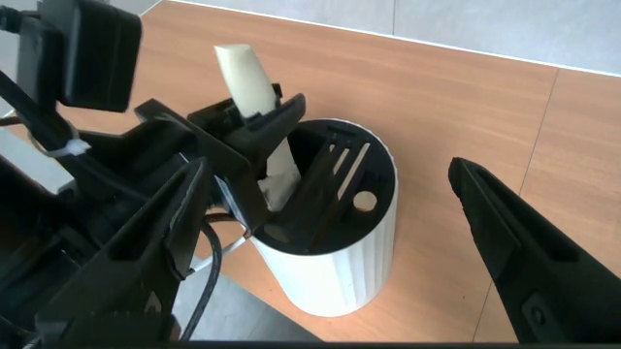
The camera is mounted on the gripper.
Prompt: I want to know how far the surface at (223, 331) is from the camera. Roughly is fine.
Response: 121cm

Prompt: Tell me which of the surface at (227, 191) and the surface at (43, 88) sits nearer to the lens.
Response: the surface at (43, 88)

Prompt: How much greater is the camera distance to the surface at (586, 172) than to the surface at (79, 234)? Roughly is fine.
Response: 26cm

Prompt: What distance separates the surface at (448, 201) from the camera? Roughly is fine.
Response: 46cm

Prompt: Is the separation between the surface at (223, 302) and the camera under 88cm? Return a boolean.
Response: false

